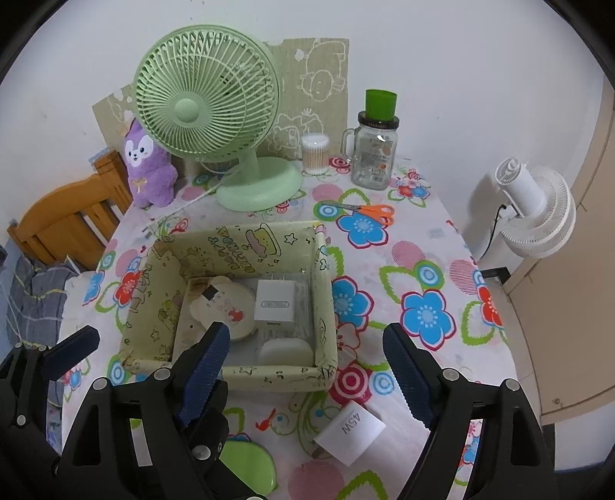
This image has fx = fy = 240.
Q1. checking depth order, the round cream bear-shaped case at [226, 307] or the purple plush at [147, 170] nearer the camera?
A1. The round cream bear-shaped case

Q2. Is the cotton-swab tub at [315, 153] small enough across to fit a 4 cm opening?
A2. No

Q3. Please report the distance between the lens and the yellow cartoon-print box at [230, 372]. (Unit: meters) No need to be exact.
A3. 0.15 m

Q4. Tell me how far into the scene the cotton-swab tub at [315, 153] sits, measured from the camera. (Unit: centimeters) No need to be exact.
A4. 43 cm

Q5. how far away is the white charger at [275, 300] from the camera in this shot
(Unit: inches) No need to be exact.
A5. 9 in

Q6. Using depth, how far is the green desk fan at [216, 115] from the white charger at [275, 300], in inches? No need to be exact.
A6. 9 in

